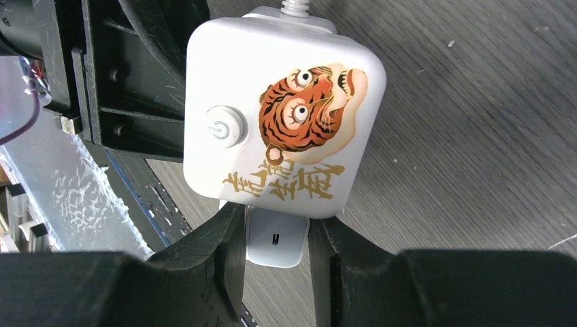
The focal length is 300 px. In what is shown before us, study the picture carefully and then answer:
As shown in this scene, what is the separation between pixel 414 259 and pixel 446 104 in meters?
0.142

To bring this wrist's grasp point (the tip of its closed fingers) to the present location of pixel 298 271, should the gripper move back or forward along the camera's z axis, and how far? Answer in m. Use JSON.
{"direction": "forward", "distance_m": 0.099}

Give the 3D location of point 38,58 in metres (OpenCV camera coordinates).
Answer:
(-0.129, -0.057, 0.153)

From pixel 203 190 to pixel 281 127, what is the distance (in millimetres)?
36

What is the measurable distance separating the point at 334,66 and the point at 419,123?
0.099 meters

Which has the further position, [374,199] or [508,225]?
[374,199]

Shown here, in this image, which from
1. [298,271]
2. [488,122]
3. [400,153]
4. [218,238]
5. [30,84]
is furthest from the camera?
[30,84]

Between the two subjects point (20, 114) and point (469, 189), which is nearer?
point (469, 189)

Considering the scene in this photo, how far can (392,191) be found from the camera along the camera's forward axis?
180 mm

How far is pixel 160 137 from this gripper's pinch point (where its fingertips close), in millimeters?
72

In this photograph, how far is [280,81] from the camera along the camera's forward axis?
0.275 feet

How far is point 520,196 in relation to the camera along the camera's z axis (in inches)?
5.64

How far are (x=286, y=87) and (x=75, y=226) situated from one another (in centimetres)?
62.3

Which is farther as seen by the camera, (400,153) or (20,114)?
(20,114)

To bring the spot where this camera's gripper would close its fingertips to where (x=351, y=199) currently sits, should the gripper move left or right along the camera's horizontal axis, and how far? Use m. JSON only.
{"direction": "right", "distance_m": 0.048}

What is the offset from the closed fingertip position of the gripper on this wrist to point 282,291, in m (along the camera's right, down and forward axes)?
(0.001, 0.096, 0.118)

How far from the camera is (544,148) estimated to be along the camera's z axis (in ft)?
0.435

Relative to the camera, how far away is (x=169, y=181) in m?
0.321

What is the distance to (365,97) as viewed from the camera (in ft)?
0.275

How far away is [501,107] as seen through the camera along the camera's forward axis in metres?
0.137

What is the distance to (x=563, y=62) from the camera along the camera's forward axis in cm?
12.2

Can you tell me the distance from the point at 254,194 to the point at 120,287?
60 mm

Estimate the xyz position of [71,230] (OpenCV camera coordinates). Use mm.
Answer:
(-414, 123, 565)

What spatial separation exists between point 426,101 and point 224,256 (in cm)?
13.0

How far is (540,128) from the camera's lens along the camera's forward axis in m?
0.132

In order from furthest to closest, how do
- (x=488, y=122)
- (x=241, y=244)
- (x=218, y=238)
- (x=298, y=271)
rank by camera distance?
(x=298, y=271) > (x=488, y=122) > (x=241, y=244) > (x=218, y=238)

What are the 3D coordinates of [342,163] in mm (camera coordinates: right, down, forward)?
(18, -1, 92)
